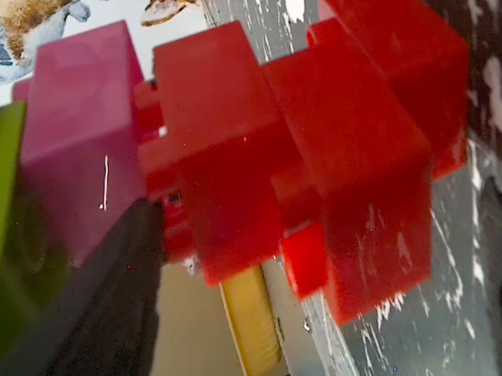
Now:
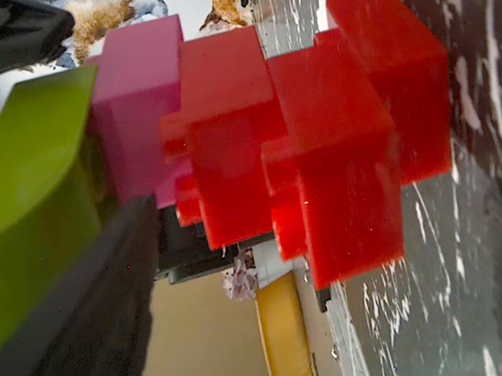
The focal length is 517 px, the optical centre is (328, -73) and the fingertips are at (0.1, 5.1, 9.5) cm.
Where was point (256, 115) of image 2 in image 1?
[260, 141]
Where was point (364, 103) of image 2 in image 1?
[398, 123]
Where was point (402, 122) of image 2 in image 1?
[426, 132]
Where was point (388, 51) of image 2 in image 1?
[402, 50]
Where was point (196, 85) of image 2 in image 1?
[178, 107]
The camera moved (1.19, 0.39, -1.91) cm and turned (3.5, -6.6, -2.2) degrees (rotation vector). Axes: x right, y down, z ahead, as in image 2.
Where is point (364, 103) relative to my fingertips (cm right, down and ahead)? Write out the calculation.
Same point in image 1: (398, 123)
Lens distortion: small
With the camera's turn undone = (398, 123) rotated by (-3.5, 6.6, 2.2) degrees = (454, 169)
Shift in x = 454 - 364 = 90 px
Pixels from centre = 454 - 328 = 126 px
Depth = (focal length * move right - pixels from centre * move ahead) / shift = (517 * 1.19 - 126 * (-1.91)) / 90 = (615.23 - (-240.66)) / 90 = 855.89 / 90 = 9.5 cm
Right of the camera ~ 0.7 cm
Down from the camera ~ 3.0 cm
From the fingertips = (right, down, depth) - fingertips = (0.7, 3.0, 9.5) - (0.1, 5.1, 9.5) = (0.6, -2.1, 0.0) cm
Between the fingers? no
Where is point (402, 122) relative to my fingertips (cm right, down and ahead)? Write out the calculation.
Same point in image 1: (426, 132)
Lens distortion: small
With the camera's turn undone = (426, 132) rotated by (-3.5, 6.6, 2.2) degrees = (484, 181)
Shift in x = 484 - 402 = 82 px
Pixels from centre = 484 - 328 = 156 px
Depth = (focal length * move right - pixels from centre * move ahead) / shift = (517 * 1.19 - 156 * (-1.91)) / 82 = (615.23 - (-297.96)) / 82 = 913.19 / 82 = 11.1 cm
Right of the camera ~ 1.6 cm
Down from the camera ~ 3.9 cm
From the fingertips = (right, down, depth) - fingertips = (1.6, 3.9, 11.1) - (0.1, 5.1, 9.5) = (1.5, -1.2, 1.6) cm
Between the fingers? no
